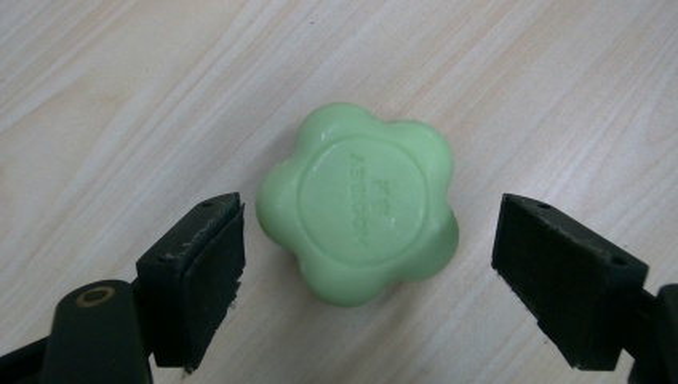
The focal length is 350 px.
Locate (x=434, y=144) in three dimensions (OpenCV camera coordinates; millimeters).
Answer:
(30, -14, 106)

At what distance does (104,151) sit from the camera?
0.138 metres

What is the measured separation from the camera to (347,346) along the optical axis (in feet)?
0.431

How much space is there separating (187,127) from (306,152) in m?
0.064

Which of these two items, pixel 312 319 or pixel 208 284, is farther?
pixel 312 319

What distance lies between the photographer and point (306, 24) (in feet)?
0.470

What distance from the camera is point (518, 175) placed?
0.138 meters

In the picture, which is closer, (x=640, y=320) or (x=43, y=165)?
(x=640, y=320)

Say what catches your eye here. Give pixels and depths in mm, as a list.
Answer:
- green soap (360,213): 100 mm

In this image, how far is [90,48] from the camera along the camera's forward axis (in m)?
0.142

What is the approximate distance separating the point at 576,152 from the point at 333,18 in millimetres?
113

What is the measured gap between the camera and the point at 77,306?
5.9 centimetres

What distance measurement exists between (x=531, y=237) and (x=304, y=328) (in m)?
0.087

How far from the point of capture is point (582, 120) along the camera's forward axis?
140mm

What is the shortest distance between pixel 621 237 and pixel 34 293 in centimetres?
23.0

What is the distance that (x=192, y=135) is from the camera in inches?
5.46

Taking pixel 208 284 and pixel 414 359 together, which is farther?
pixel 414 359

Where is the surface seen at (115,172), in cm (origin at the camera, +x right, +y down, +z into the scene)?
(-8.8, -0.8, 13.7)
